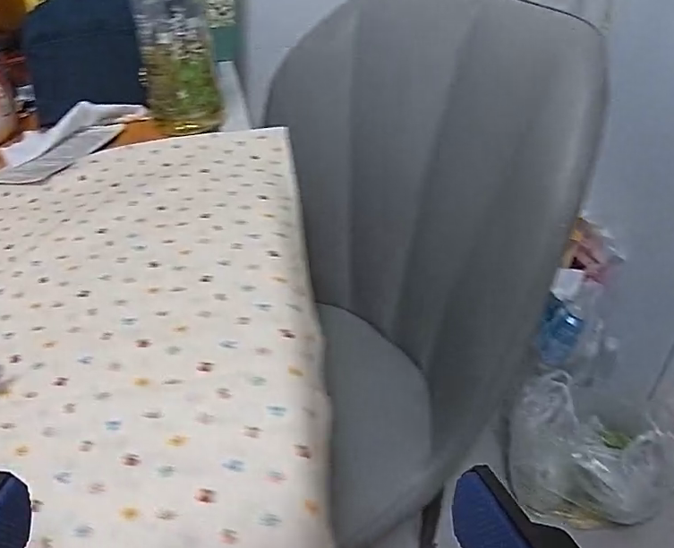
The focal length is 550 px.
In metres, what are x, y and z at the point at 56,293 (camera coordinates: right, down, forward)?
(-0.202, 0.012, 0.362)

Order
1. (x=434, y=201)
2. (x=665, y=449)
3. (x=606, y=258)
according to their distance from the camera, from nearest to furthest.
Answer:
1. (x=434, y=201)
2. (x=665, y=449)
3. (x=606, y=258)

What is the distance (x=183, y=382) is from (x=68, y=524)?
4.08 inches

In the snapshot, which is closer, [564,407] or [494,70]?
[494,70]

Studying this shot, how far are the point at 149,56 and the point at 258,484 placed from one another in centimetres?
49.4

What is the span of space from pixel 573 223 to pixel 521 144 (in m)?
0.105

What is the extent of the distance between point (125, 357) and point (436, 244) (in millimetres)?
430

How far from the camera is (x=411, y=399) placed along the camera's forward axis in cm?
66.8

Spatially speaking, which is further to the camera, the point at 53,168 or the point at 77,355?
the point at 53,168

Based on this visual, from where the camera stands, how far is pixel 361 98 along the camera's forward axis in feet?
2.265

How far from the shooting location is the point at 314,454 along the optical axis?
0.271 meters

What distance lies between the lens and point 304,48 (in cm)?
70.5

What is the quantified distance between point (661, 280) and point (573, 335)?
0.217 meters

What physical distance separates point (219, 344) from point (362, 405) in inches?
14.68

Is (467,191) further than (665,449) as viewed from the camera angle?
No

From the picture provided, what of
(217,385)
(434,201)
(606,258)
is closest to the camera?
(217,385)

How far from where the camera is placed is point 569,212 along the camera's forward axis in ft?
1.440

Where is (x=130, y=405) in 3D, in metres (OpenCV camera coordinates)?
(-0.112, 0.072, 0.280)

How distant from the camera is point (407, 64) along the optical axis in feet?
2.127

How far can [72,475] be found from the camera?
0.789 feet

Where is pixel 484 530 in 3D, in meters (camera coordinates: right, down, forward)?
(0.031, 0.049, 0.097)

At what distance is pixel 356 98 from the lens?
2.275 ft

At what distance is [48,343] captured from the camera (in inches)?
12.58
